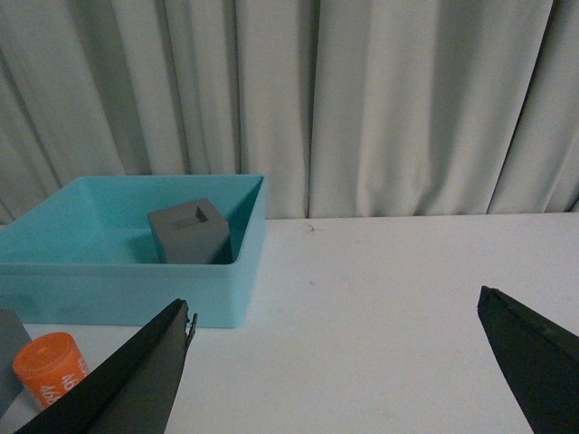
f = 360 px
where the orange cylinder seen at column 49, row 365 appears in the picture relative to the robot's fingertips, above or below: Below.
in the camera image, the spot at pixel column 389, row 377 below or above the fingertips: Below.
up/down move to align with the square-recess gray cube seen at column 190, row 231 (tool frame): Down 17.9 cm.
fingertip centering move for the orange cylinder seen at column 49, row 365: Left 21.2 cm, down 18.7 cm.
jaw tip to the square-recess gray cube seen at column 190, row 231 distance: 39.9 cm.
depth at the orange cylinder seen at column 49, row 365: 30.2 cm.
